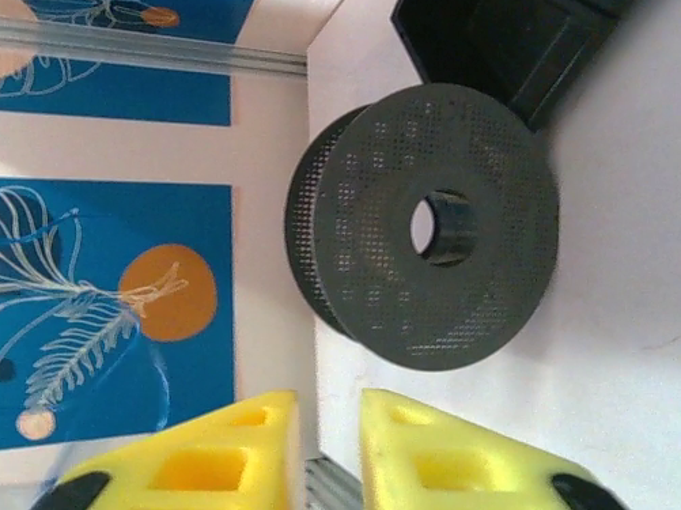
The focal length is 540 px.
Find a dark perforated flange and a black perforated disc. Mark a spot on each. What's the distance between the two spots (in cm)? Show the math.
Dark perforated flange: pixel (307, 173), depth ≈ 37.7 cm
Black perforated disc: pixel (441, 306), depth ≈ 37.3 cm
Difference in the image plane ≈ 13.2 cm
Depth difference = 37.7 - 37.3 = 0.4 cm
Distance = sqrt(difference in the image plane^2 + depth difference^2) = sqrt(13.2^2 + 0.4^2) = 13.2 cm
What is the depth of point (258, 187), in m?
0.979
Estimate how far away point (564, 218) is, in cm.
40.1
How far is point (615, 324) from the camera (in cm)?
35.8
